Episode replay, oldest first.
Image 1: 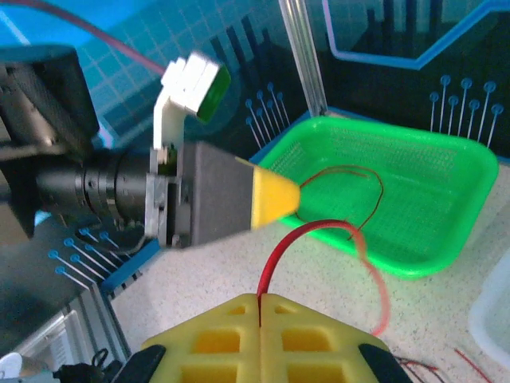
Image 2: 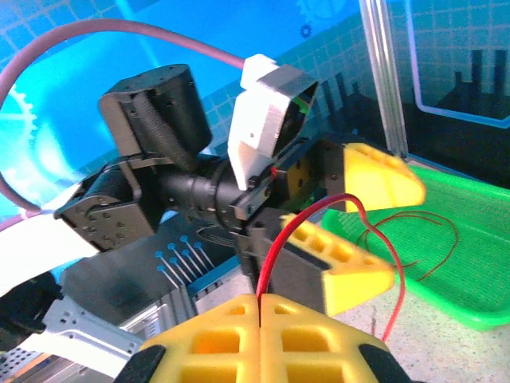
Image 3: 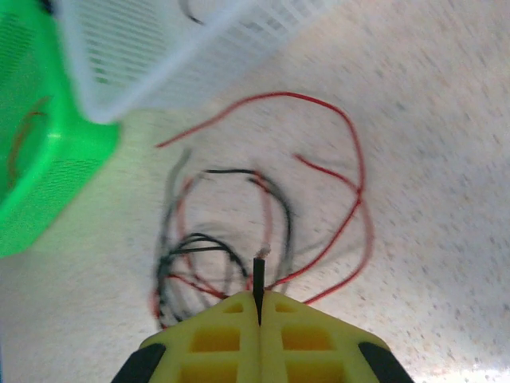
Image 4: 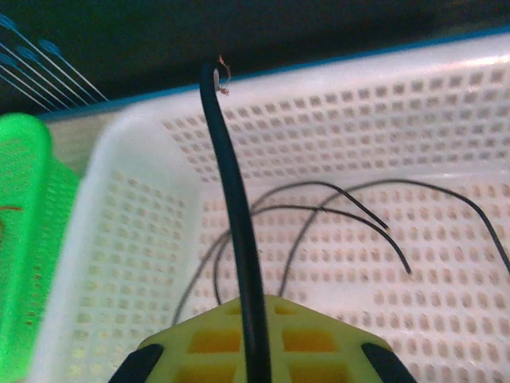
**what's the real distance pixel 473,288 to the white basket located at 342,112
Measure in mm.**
~152 mm

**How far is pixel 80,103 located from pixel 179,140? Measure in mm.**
~283 mm

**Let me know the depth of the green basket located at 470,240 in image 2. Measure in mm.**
~607 mm

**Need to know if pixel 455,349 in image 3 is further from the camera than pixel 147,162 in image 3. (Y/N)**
N

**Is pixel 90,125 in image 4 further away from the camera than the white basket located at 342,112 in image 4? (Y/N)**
Y

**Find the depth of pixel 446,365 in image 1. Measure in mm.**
~391 mm

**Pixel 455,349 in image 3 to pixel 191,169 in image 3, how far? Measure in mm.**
~264 mm

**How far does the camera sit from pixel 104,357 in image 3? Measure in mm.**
~381 mm

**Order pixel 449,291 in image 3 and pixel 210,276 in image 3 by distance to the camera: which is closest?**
Pixel 449,291 in image 3

